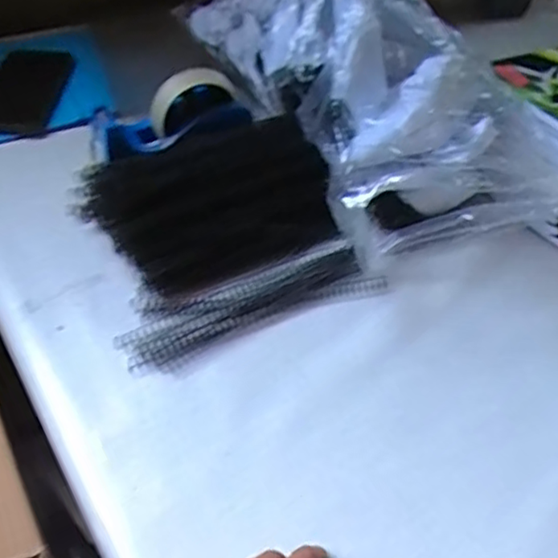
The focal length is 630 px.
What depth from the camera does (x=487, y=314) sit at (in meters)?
0.57

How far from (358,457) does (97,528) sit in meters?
0.18

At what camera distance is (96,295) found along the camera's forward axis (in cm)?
54.6

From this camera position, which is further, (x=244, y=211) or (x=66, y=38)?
(x=66, y=38)

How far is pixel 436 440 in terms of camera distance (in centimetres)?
46.4

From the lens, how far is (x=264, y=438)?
0.46 m

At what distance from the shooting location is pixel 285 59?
63.4cm

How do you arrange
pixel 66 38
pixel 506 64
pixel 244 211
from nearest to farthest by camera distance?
pixel 244 211
pixel 506 64
pixel 66 38

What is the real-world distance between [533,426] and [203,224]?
1.042ft

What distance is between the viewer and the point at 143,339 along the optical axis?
0.51 m

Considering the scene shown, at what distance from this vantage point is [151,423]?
1.521 feet

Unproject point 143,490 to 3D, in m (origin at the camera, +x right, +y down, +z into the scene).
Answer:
(-0.091, 0.142, 0.428)

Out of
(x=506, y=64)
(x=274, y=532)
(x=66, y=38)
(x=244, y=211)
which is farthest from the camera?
(x=66, y=38)

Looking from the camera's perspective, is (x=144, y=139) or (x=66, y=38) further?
(x=66, y=38)

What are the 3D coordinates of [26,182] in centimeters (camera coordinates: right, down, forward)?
(-26.2, -10.0, 65.4)

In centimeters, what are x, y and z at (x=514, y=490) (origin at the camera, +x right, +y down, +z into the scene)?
(16.6, 14.9, 44.7)

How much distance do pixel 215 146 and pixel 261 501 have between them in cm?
32.5

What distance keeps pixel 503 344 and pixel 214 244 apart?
0.877ft

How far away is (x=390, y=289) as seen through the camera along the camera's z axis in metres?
0.57

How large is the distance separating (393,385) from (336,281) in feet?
0.39

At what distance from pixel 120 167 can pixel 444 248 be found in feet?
1.02

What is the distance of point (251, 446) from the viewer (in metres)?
0.46

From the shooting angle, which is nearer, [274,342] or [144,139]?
[274,342]
